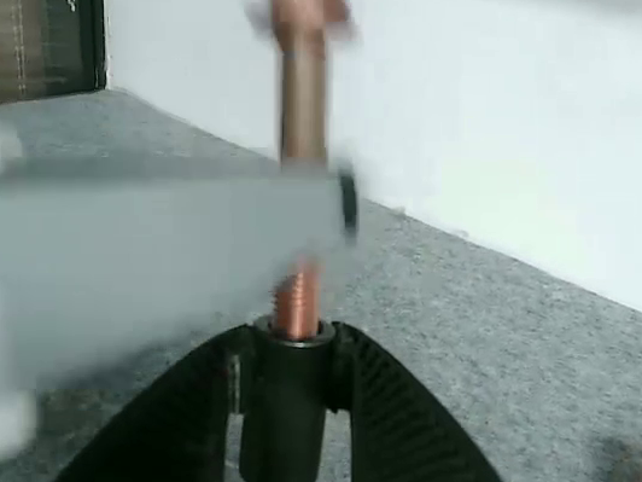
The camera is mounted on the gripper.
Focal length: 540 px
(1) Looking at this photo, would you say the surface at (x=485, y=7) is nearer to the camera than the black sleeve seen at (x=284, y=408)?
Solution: no
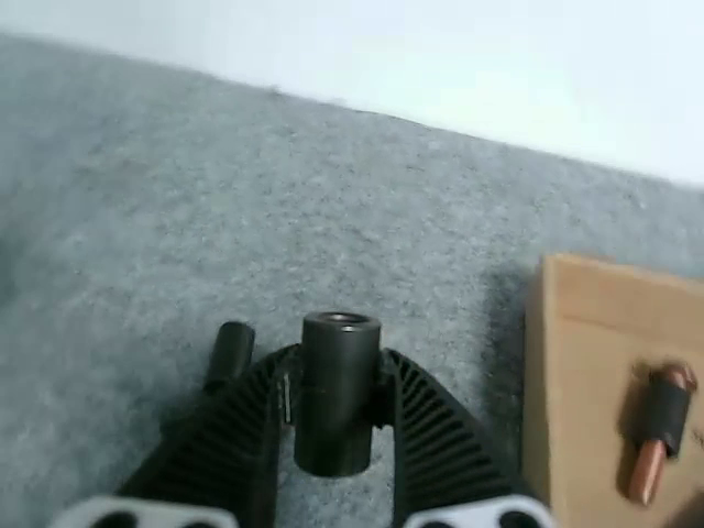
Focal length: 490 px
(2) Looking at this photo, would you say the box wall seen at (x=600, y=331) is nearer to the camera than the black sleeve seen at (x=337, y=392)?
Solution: no
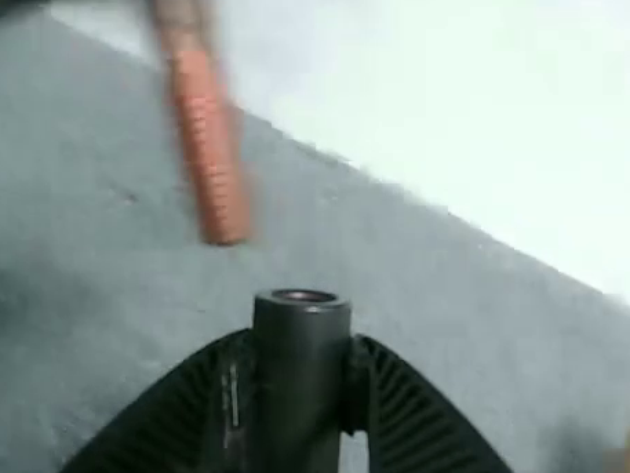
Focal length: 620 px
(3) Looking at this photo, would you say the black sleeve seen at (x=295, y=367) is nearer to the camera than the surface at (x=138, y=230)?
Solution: yes
